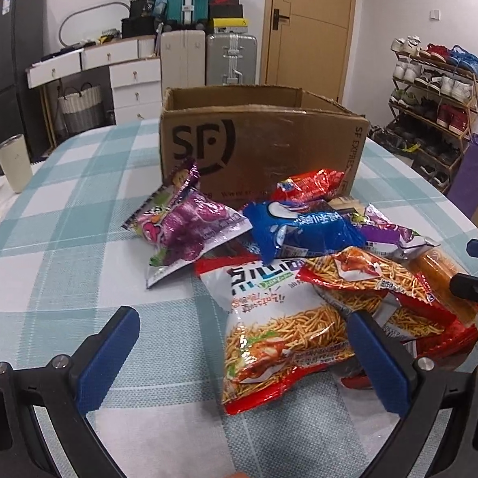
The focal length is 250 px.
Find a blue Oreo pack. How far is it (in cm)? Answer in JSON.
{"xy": [285, 229], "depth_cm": 18.7}
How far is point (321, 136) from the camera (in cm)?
27.7
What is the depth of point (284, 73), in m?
2.564
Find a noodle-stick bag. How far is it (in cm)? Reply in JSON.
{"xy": [282, 333], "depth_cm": 13.4}
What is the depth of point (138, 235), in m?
0.283
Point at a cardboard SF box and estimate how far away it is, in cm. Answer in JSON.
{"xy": [249, 137], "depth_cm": 25.6}
